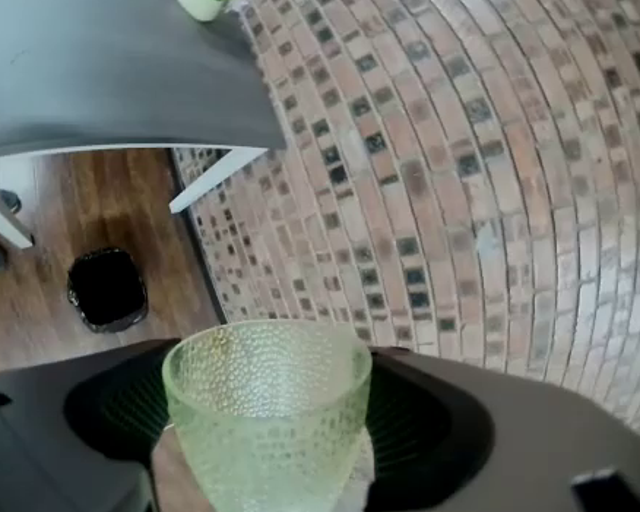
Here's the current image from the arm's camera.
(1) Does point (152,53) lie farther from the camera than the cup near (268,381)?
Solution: Yes
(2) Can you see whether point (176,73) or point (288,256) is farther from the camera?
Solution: point (288,256)
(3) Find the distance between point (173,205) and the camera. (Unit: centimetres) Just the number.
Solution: 96.1
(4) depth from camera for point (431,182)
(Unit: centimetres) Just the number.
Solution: 47.8
